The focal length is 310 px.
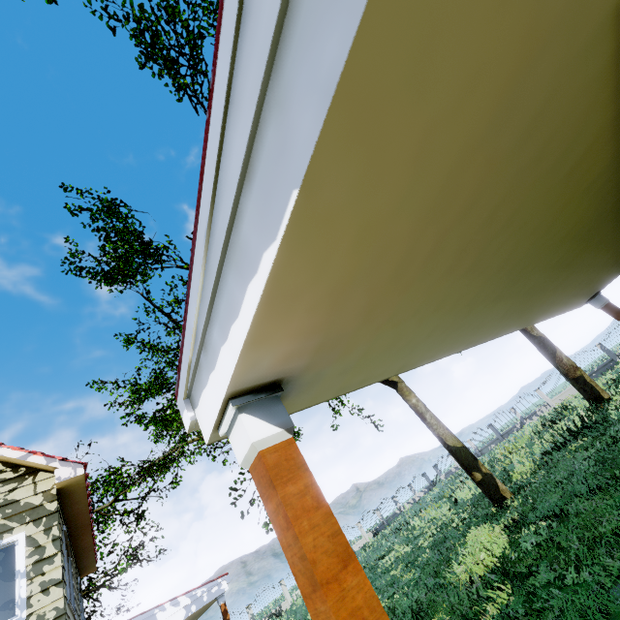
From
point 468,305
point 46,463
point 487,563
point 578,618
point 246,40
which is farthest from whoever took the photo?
point 487,563

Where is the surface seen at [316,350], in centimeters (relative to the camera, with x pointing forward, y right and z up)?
(111, 2, -14)

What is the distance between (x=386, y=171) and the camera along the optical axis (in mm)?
682

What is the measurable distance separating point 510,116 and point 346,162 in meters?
0.49

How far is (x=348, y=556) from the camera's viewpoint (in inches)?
33.2

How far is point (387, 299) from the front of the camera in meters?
1.13

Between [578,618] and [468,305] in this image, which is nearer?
[468,305]

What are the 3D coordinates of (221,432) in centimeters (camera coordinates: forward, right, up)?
(111, -32, -44)

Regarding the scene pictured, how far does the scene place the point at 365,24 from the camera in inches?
18.0

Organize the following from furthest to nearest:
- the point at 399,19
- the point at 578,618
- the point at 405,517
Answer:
the point at 405,517, the point at 578,618, the point at 399,19

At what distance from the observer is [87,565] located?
10828mm

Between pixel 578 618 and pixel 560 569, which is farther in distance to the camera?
pixel 560 569

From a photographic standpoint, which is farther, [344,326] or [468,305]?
[468,305]

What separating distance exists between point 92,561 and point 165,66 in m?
17.8

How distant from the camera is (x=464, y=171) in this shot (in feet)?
2.73

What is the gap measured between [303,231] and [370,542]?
37.6m

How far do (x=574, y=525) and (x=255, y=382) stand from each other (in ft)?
29.4

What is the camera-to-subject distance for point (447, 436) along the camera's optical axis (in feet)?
42.9

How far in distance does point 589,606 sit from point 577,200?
19.5ft

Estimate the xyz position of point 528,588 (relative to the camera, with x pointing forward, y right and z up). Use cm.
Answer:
(550, 387, -494)

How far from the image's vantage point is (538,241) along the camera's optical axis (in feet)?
5.09

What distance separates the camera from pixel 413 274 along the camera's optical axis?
1.09 metres

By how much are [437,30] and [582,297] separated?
194 inches
